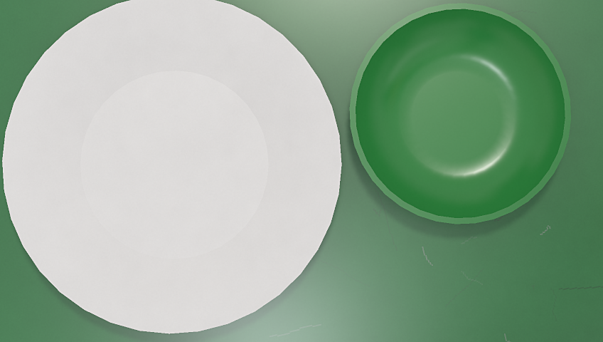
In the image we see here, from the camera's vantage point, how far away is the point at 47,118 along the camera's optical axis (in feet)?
2.365

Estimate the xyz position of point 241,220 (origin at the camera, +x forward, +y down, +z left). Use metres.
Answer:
(0.726, 0.026, 0.031)

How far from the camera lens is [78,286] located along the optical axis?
71.2cm

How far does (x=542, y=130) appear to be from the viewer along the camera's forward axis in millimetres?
721

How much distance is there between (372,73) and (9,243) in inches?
8.16

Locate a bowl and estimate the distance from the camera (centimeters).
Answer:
[460, 113], 72.9 centimeters

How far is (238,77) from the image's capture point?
727 millimetres

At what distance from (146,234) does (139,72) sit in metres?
0.084

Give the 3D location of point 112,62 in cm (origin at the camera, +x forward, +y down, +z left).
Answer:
(72.5, -5.6, 9.7)

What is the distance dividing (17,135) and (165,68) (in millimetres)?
83

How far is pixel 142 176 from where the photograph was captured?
2.387 feet

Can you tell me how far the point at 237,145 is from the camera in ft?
2.389

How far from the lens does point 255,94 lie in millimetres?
727

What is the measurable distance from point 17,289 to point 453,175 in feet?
0.765

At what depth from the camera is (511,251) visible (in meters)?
0.729
